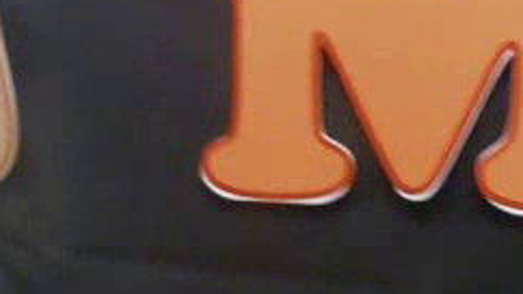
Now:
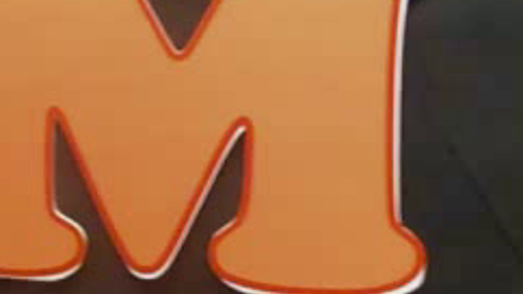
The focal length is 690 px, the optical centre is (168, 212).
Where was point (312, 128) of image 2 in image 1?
out of view
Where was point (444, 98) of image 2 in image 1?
out of view
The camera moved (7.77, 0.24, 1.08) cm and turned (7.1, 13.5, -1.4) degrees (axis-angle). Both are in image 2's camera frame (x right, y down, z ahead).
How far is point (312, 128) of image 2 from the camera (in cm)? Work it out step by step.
Match in image 1: out of view, so can't triangulate
Depth ≈ 44.4 cm
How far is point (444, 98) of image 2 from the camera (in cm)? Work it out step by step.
Match in image 1: out of view, so can't triangulate
Depth ≈ 42.9 cm
